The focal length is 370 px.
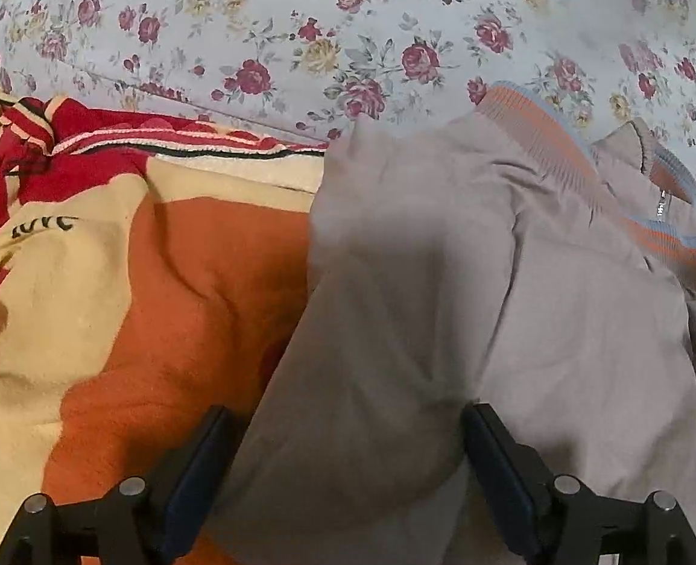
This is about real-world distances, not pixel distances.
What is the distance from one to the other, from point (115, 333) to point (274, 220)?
101mm

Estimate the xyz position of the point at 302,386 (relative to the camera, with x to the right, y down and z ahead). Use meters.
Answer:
(-0.013, 0.029, 0.099)

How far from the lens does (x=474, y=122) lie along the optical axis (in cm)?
18.1

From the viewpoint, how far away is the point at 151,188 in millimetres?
194

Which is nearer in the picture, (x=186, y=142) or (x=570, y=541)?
(x=570, y=541)

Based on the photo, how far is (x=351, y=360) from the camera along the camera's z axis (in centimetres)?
10.4

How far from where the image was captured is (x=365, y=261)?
122 mm

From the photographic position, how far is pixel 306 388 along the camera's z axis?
99 millimetres

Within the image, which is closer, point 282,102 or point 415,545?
point 415,545

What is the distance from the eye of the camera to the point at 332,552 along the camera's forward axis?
80 millimetres

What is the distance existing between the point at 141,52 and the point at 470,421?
0.988 ft

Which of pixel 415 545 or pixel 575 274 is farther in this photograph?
pixel 575 274

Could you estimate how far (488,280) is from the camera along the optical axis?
0.395 feet

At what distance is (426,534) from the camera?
0.085m

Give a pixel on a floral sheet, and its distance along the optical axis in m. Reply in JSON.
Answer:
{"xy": [368, 8], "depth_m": 0.197}

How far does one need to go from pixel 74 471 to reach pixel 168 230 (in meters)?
0.123

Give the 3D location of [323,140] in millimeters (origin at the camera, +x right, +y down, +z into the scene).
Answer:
(-17, -97, 241)

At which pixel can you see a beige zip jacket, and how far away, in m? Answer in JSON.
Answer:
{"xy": [488, 292], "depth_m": 0.118}

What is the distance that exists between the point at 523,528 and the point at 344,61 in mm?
253
